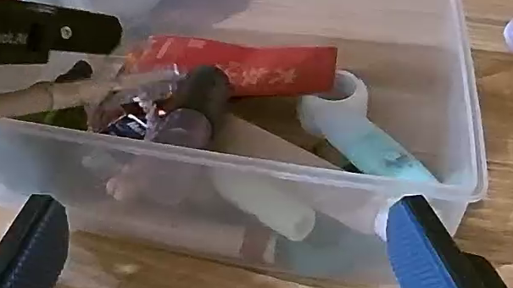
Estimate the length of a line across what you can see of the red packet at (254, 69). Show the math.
Real size ≈ 12.6 cm
Edge pixels: (126, 61), (334, 74)
Apparent size = √((334 - 126)² + (74 - 61)²) = 208 px
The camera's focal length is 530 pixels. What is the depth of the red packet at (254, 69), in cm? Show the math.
Distance from the camera = focal length × real size / apparent size = 530 × 12.6 / 208 = 32.1 cm
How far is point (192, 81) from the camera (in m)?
0.268
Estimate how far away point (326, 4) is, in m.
0.305
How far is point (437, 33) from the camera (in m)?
0.294
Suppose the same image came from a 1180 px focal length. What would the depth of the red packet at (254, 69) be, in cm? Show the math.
Distance from the camera = focal length × real size / apparent size = 1180 × 12.6 / 208 = 71.5 cm
